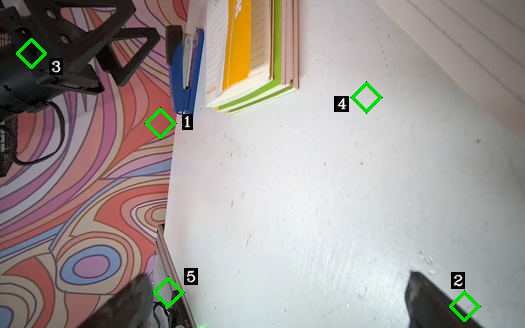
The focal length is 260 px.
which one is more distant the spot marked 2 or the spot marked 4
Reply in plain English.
It's the spot marked 4.
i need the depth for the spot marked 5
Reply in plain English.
About 0.610 m.
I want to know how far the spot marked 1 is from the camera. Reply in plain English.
0.657 m, roughly.
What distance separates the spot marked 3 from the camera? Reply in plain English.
Roughly 0.244 m.
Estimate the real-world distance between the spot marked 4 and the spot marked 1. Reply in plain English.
Looks like 0.577 m.
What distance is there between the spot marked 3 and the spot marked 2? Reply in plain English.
Straight line: 0.369 m.
